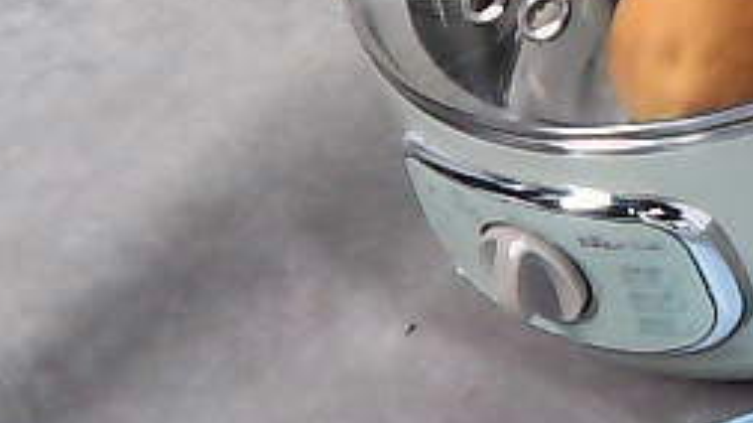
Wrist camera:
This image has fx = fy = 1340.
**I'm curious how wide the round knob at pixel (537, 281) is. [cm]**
3.8 cm

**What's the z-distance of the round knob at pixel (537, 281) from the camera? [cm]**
41.0 cm

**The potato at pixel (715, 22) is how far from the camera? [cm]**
41.9 cm

